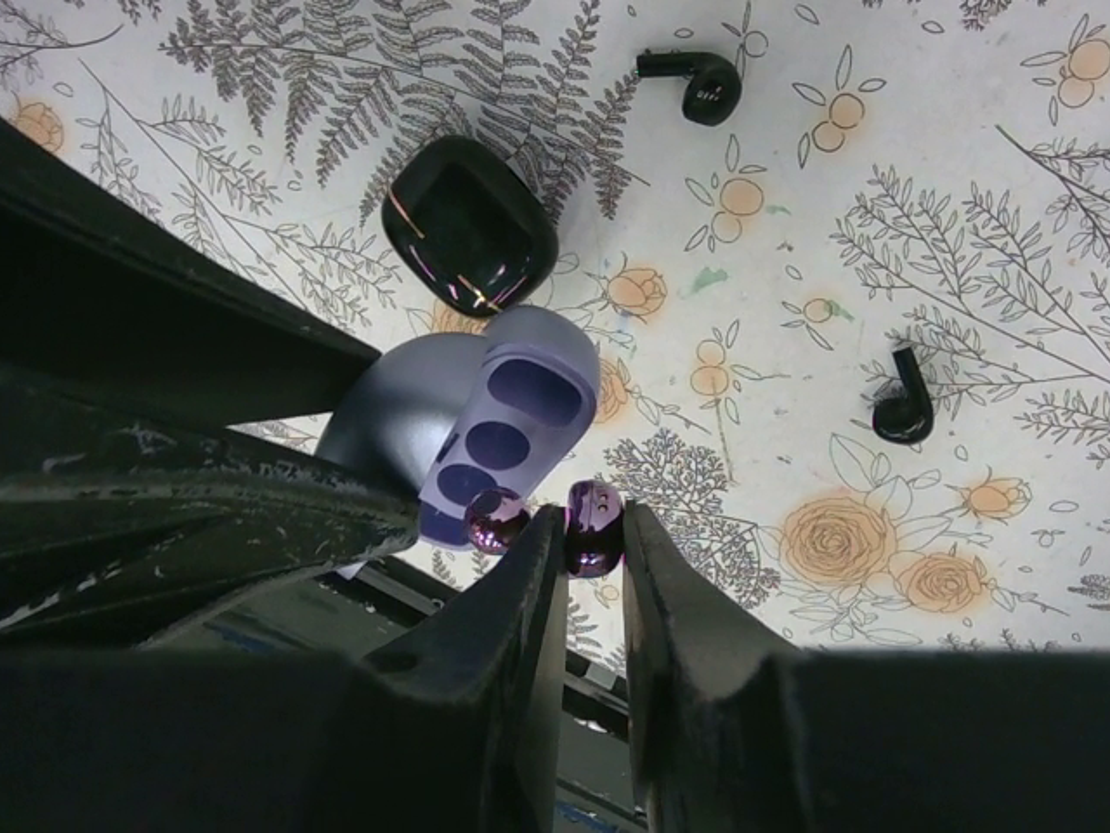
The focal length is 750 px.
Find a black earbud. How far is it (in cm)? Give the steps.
Location: (906, 412)
Edge pixels: (903, 349), (903, 443)
Apparent size = 443 - 349 = 94 px
True size ≈ 3.0 cm
Depth = focal length × true size / apparent size = 750 × 3.0 / 94 = 23.9 cm
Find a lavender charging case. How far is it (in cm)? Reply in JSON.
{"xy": [460, 417], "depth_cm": 12.6}
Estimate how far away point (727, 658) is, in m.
0.073
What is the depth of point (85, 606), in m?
0.106
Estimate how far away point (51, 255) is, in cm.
10.1
